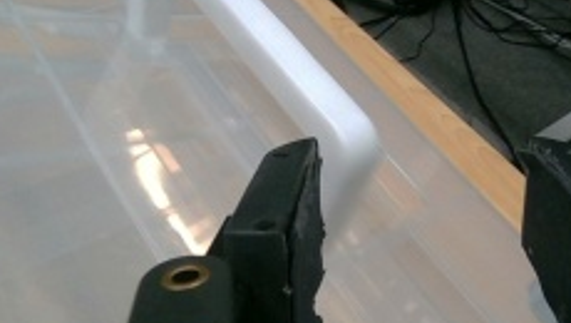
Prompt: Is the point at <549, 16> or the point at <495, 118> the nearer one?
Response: The point at <495, 118>.

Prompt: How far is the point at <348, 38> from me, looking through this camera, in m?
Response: 0.55m.

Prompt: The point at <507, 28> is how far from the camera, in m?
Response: 1.73m.

